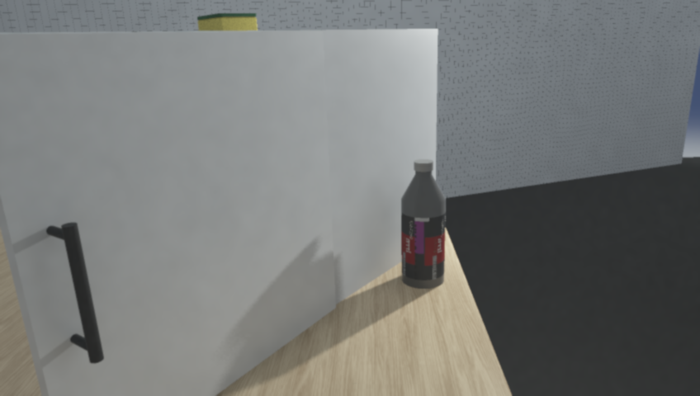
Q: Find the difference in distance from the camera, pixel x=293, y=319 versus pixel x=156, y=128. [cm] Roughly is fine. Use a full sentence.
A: Depth-wise, pixel x=293, y=319 exceeds pixel x=156, y=128 by 21cm.
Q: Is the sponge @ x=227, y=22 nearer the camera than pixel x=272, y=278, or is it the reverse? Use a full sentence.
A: Of pixel x=272, y=278 and the sponge @ x=227, y=22, the one nearer the lens is pixel x=272, y=278.
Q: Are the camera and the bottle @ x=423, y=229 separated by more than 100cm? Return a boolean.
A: false
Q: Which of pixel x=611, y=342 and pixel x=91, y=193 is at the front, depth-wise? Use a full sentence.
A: In the depth comparison of pixel x=611, y=342 and pixel x=91, y=193, the closer one is pixel x=91, y=193.
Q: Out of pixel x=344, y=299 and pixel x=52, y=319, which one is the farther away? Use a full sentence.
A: When pixel x=344, y=299 and pixel x=52, y=319 are compared by camera distance, the farther is pixel x=344, y=299.
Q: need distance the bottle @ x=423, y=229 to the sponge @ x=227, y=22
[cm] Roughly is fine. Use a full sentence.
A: The straight-line distance between the bottle @ x=423, y=229 and the sponge @ x=227, y=22 is 45cm.
